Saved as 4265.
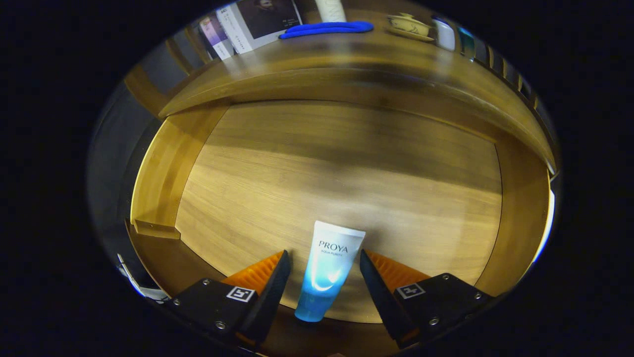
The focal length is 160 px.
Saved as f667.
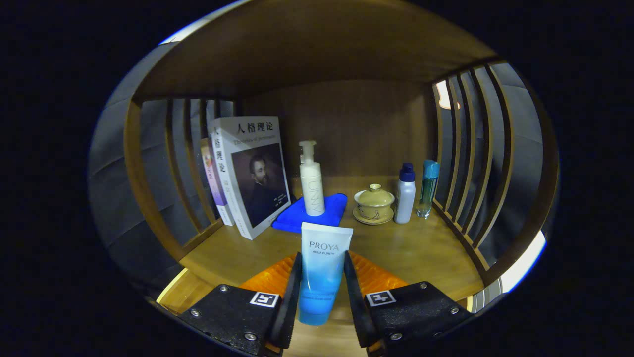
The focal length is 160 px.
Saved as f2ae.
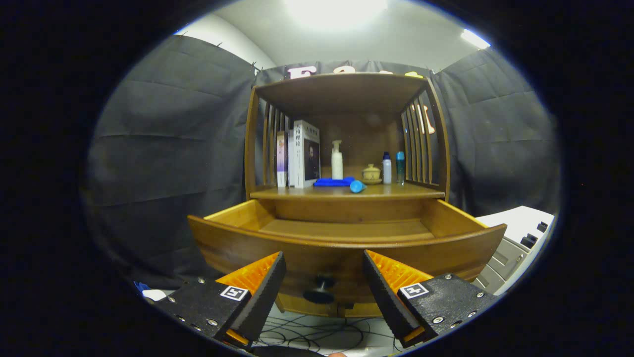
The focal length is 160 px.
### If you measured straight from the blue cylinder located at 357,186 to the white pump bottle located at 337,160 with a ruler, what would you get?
254 mm

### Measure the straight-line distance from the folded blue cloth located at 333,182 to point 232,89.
1164 mm

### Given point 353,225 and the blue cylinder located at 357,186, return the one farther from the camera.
point 353,225

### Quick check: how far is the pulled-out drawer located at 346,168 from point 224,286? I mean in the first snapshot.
161 mm

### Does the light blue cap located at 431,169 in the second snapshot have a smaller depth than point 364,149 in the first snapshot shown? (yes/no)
no

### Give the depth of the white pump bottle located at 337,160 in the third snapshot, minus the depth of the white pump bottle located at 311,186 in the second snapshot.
292 mm

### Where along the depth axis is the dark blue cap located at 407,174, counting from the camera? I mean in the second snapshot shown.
269 mm

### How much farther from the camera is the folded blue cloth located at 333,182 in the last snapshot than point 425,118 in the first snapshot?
410 mm

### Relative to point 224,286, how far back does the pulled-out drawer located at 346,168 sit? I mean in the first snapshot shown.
103 mm

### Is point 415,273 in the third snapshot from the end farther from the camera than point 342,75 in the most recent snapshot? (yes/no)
no

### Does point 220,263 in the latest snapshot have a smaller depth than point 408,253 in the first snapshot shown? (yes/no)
no

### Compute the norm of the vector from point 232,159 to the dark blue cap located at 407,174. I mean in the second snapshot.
311 mm

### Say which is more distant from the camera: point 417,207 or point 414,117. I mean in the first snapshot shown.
point 414,117

